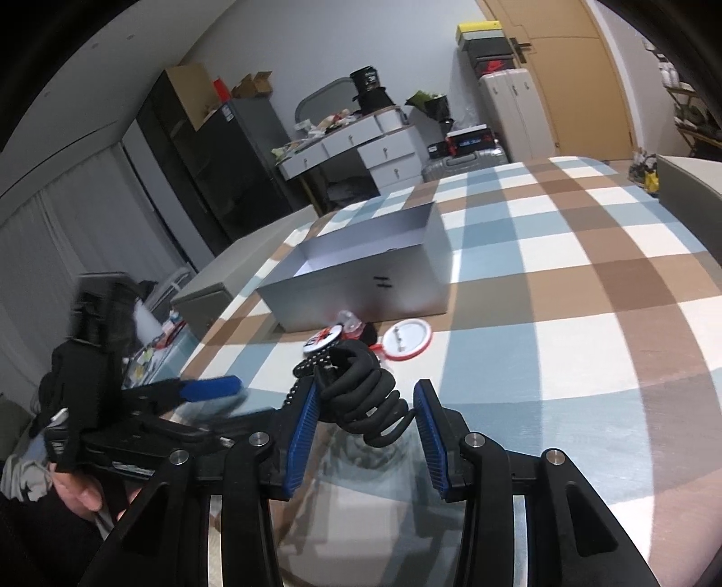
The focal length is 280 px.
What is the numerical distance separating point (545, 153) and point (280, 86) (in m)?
2.059

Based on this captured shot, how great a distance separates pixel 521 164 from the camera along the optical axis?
0.449 m

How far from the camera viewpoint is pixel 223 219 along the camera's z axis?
225.8 centimetres

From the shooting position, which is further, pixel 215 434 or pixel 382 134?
pixel 382 134

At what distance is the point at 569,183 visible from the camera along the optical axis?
30.5 cm

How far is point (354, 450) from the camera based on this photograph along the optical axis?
0.508 feet

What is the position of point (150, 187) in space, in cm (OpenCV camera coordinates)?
(-247.3, -142.8, 217.3)

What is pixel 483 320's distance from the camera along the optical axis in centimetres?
19.3

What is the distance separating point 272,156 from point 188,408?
2.070 metres

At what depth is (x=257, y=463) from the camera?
0.065m

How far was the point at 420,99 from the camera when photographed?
1.338 m

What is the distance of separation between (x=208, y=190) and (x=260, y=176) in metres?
0.714

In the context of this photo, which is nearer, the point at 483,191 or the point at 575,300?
the point at 575,300

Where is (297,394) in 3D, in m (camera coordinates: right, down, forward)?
(-0.027, 0.030, 0.100)

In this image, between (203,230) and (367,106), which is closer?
(367,106)

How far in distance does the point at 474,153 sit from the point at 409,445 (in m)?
1.411

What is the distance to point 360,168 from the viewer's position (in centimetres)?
198.4
